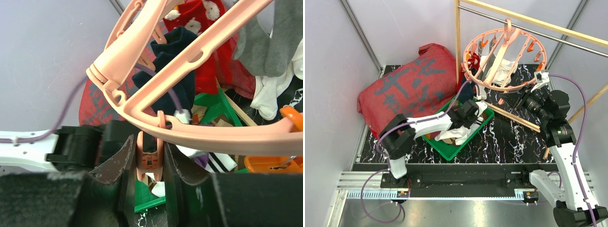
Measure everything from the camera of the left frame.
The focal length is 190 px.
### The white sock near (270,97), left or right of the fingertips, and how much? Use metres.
right by 0.290 m

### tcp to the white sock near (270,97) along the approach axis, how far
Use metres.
0.243 m

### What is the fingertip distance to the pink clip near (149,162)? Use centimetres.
2.9 cm

